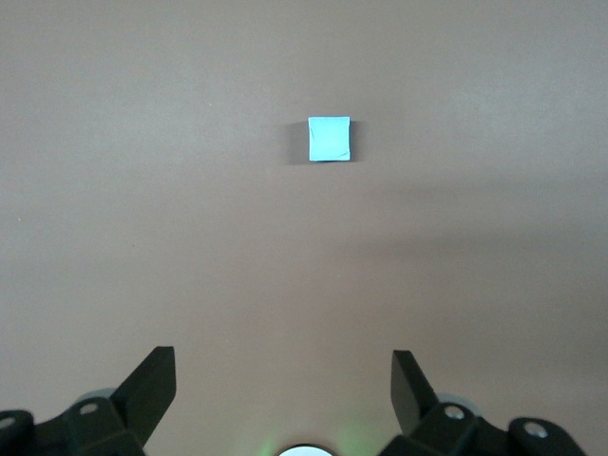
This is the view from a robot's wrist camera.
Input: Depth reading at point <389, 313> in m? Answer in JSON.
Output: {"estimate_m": 0.642}
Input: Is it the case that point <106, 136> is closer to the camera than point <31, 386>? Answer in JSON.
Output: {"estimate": true}
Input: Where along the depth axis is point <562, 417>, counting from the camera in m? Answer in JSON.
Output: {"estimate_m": 0.679}
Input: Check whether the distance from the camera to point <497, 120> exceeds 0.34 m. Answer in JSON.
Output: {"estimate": true}
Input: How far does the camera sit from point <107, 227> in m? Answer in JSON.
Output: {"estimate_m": 0.620}
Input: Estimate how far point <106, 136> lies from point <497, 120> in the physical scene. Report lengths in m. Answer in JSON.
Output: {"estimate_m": 0.618}
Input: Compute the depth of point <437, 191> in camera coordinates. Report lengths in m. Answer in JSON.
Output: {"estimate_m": 0.595}
